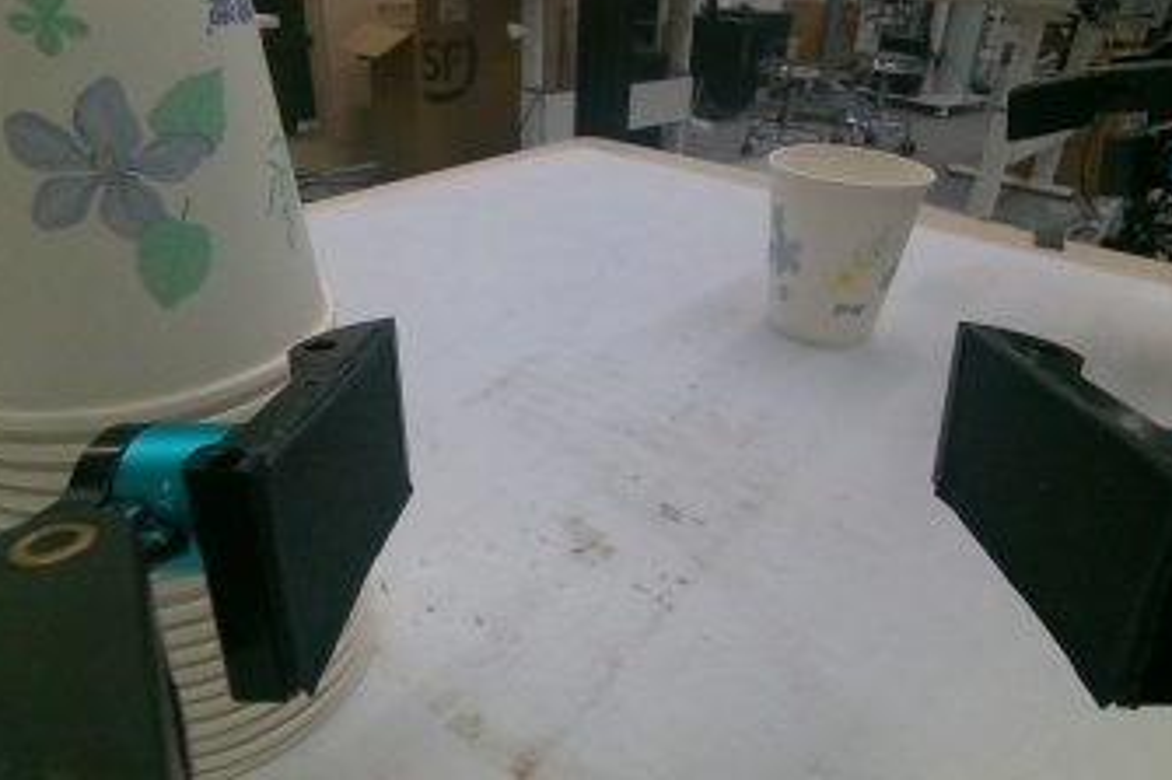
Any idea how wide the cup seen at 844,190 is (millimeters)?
58
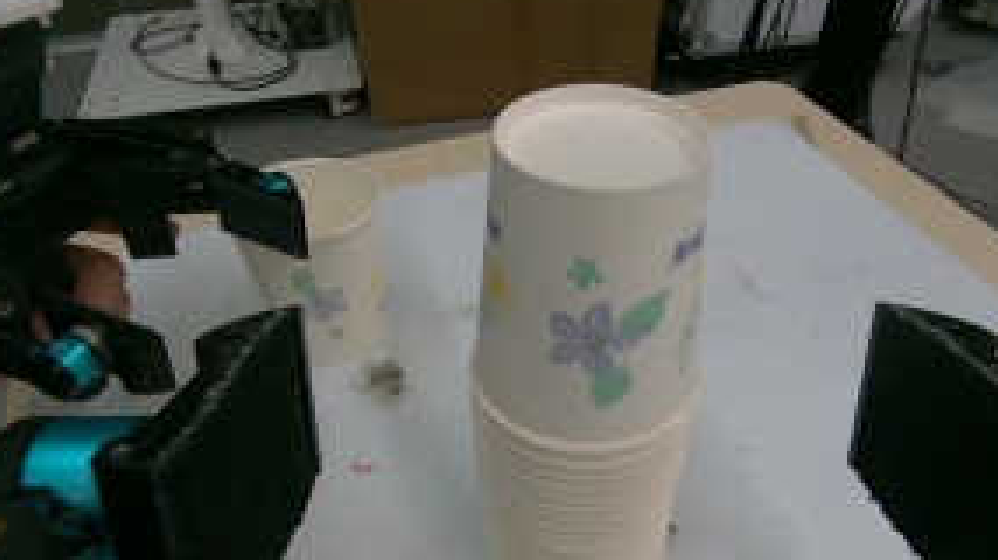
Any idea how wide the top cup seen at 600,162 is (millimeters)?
56
